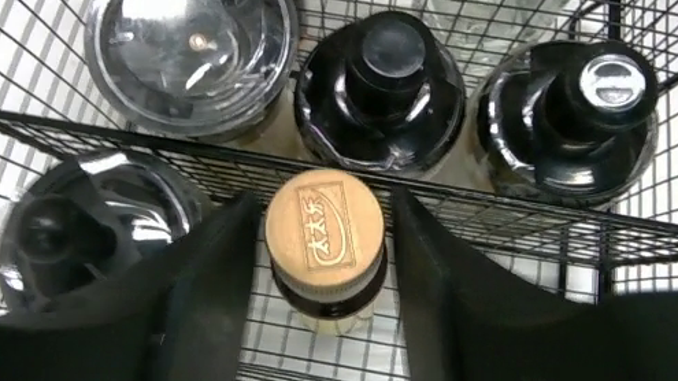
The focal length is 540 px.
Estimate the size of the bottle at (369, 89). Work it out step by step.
Actual size ≈ 5.4 cm
Edge pixels: (297, 82), (465, 100)
Apparent size = √((465 - 297)² + (100 - 82)²) = 169 px
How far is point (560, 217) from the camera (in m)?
0.17
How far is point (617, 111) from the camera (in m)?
0.14
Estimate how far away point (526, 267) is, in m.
0.29
